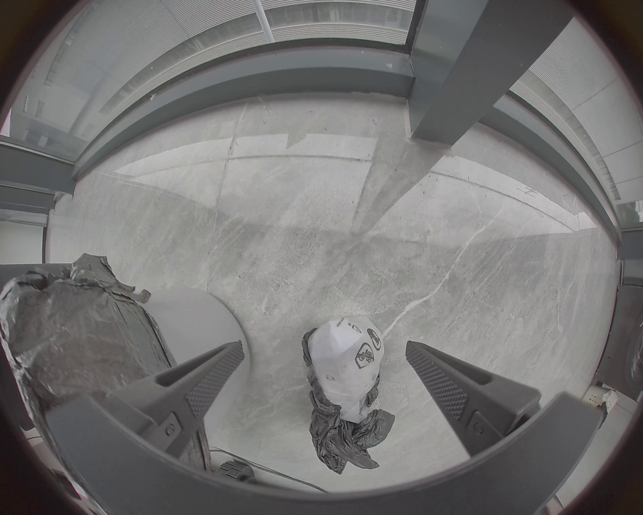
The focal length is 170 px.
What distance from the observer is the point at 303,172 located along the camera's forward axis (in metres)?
0.202

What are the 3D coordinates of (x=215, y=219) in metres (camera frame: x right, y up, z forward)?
(-0.147, 0.053, 0.216)

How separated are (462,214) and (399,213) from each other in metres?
0.092

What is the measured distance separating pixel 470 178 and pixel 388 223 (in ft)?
0.479

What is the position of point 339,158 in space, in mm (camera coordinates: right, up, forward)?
(22, 125, 198)

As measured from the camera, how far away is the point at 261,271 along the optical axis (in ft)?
0.692

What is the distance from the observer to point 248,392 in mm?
218

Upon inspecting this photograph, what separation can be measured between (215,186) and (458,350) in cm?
41.7

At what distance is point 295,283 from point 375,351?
116 mm

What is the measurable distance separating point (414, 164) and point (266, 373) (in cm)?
34.6

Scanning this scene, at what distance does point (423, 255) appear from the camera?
191 millimetres

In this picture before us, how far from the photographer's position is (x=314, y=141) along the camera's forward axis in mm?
199

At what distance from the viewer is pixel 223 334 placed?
20.6 cm

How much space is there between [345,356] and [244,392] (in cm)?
22.1

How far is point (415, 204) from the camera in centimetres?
19.1

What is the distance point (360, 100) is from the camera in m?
0.190

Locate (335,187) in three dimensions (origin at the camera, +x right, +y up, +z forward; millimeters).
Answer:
(17, 84, 199)

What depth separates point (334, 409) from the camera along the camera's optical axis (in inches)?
5.14
